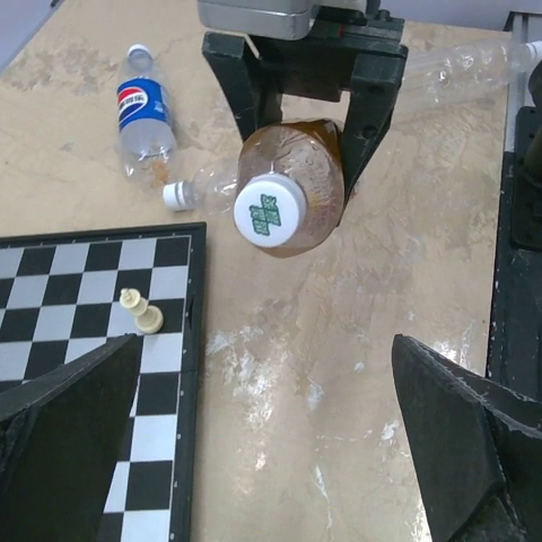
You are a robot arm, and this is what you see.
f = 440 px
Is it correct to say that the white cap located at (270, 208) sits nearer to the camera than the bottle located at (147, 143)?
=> yes
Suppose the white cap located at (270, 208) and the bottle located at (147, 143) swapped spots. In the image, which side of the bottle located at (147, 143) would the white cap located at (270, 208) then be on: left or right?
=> left
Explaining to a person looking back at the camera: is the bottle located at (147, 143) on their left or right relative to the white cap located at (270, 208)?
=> right
